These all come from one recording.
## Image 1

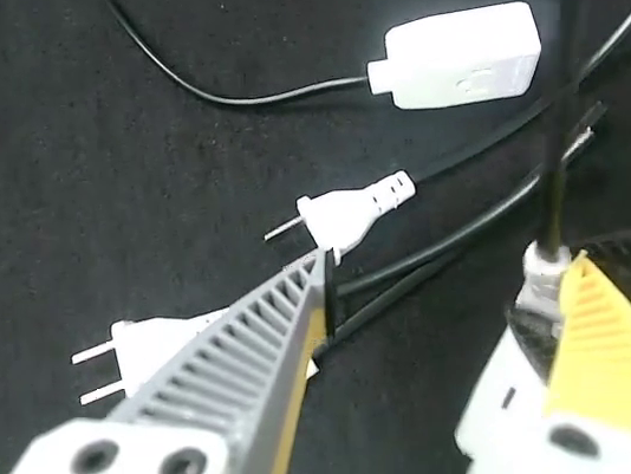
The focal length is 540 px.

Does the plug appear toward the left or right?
right
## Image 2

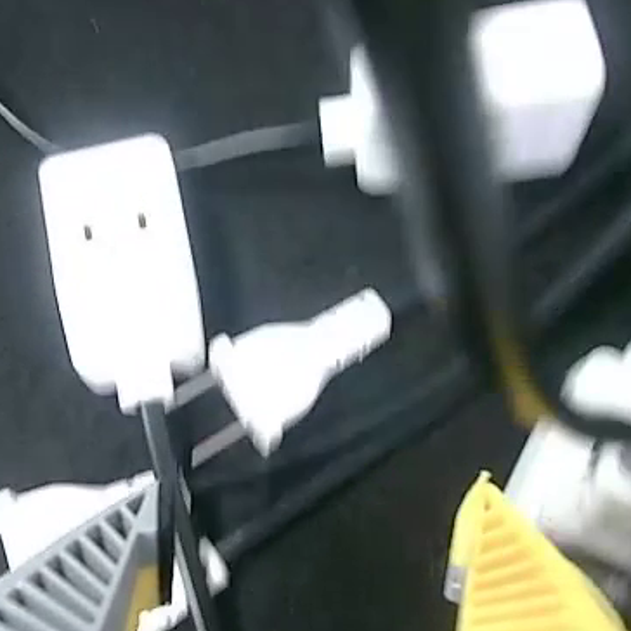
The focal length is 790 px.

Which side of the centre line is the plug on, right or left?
left
